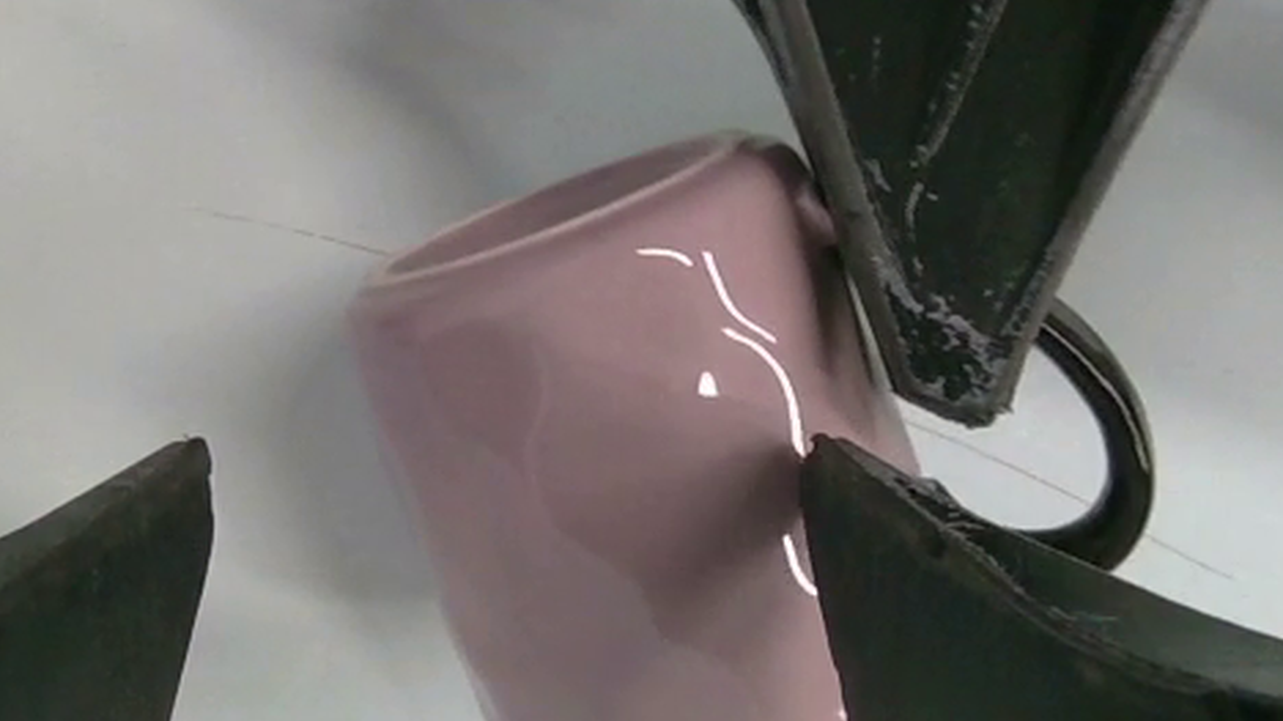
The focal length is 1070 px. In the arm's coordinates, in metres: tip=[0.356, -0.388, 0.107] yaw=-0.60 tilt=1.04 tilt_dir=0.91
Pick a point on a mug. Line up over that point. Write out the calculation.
Mug: at (604, 365)
Where the gripper would land: (505, 467)
Offset right in the image ≈ 0.013 m
Offset up in the image ≈ 0.013 m
Image right, in the arm's axes = (cos(yaw), sin(yaw)) = (cos(-0.60), sin(-0.60)) = (0.825, -0.565)
Image up, in the arm's axes = (-sin(yaw), cos(yaw)) = (0.565, 0.825)
Move = offset right × image right + offset up × image up = 0.013 × (0.825, -0.565) + 0.013 × (0.565, 0.825) = (0.018, 0.003) m
Goal = tip + move = (0.356, -0.388) + (0.018, 0.003) = (0.374, -0.385) m
Length of the move = √(0.018² + 0.003²) = 0.018 m
Already lined up (within 0.02 m)? 0.018 < 0.02, so yes
